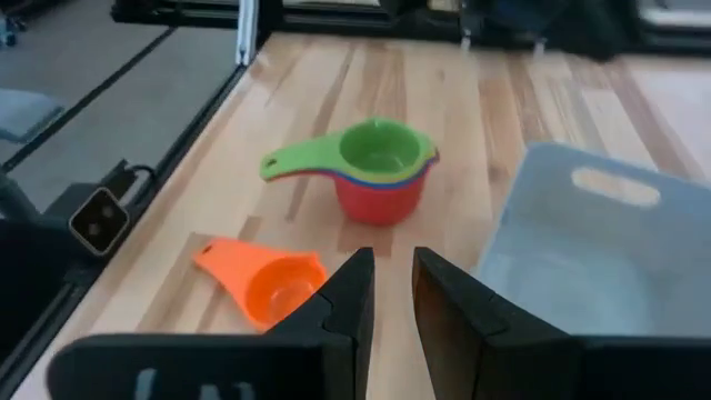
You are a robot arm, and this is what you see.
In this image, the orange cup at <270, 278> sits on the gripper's left.
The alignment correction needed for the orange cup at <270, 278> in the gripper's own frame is 8 centimeters left and 9 centimeters down.
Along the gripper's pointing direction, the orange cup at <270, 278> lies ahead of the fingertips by 13 centimeters.
